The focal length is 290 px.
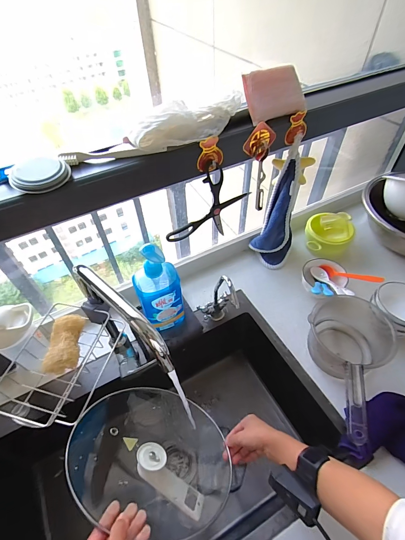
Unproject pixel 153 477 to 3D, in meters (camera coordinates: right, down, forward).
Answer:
(-0.083, 0.355, 0.491)

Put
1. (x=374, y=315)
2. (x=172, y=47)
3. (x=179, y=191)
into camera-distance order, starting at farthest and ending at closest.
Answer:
(x=172, y=47)
(x=179, y=191)
(x=374, y=315)

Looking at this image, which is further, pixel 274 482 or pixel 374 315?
pixel 374 315

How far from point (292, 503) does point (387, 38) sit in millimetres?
1178

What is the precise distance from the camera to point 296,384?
0.633m

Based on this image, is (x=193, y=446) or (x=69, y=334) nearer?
(x=69, y=334)

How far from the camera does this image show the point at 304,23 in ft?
3.520

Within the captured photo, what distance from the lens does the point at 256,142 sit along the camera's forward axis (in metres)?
0.548

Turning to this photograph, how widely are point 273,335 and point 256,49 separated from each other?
1.329 metres

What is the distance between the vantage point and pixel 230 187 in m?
1.070

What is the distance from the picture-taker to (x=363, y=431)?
45.8cm

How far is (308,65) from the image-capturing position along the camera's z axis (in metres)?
1.124

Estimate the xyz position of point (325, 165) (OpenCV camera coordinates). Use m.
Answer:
(0.462, -0.394, 1.076)

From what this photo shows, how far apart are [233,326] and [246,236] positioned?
0.261 m

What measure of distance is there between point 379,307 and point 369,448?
274mm

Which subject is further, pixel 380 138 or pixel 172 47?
pixel 172 47

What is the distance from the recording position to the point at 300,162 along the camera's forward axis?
2.011ft

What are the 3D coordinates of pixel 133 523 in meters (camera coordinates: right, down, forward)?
(-0.095, 0.352, 0.397)

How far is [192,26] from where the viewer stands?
1.956 metres

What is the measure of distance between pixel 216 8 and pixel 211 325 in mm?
1552

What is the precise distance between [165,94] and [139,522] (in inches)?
105.77

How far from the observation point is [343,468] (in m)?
0.385

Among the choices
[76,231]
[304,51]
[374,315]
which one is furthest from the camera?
[304,51]
